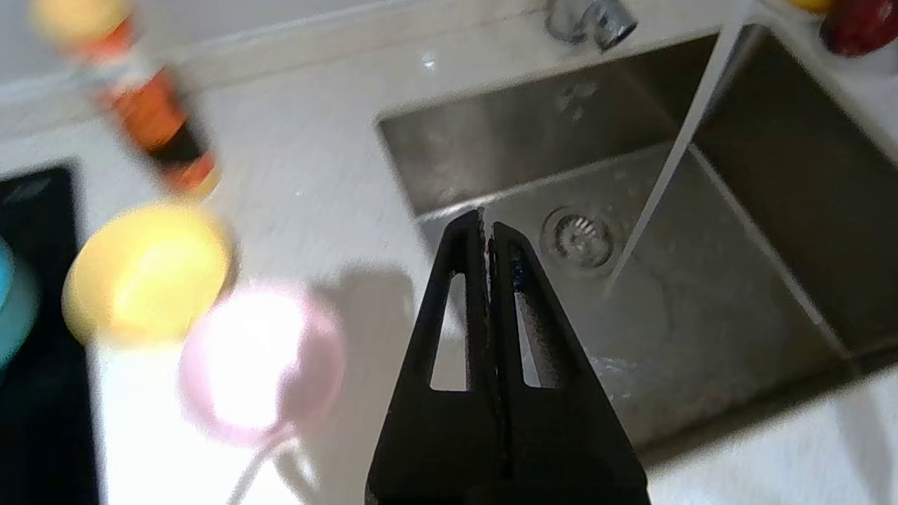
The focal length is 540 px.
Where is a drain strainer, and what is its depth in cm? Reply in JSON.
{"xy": [579, 241], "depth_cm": 73.8}
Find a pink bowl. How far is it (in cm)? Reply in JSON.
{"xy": [262, 358], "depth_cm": 43.6}
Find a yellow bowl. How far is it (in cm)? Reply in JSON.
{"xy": [149, 276], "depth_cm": 46.5}
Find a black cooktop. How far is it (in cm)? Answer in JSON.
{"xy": [18, 462], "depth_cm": 39.4}
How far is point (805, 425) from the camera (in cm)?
41.4
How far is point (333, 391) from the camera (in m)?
0.421
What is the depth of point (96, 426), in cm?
40.9
